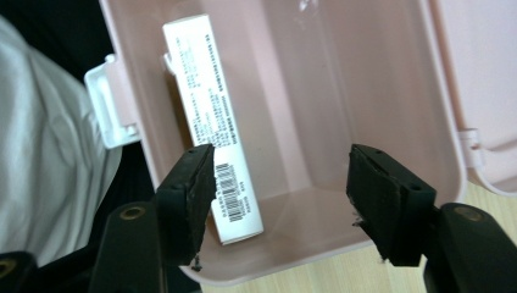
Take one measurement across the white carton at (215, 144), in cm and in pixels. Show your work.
True size: about 14.1 cm
Endpoints: (183, 18), (240, 239)
Apparent size = sqrt((240 - 183)^2 + (239 - 18)^2) = 228 px
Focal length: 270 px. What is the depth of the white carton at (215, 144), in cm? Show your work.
Depth = focal length * true size / apparent size = 270 * 14.1 / 228 = 16.7 cm
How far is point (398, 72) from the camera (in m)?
0.163
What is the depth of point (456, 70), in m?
0.152
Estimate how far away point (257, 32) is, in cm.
25.4
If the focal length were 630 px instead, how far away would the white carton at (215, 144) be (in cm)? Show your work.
Depth = focal length * true size / apparent size = 630 * 14.1 / 228 = 39.0 cm
